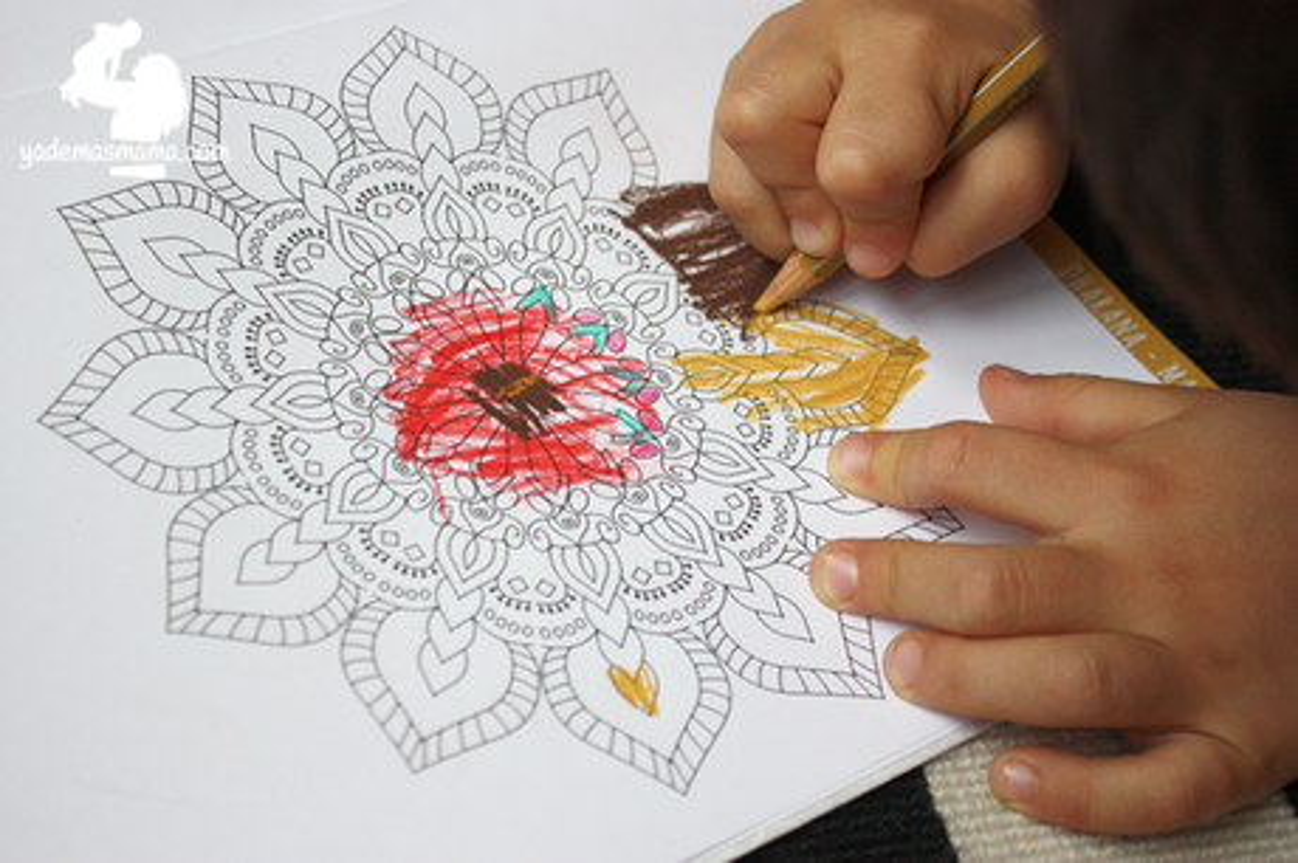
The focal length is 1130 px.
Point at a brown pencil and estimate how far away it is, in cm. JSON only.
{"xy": [960, 142], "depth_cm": 19.5}
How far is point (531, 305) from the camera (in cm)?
19.9
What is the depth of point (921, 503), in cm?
18.6
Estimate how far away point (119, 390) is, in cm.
17.5
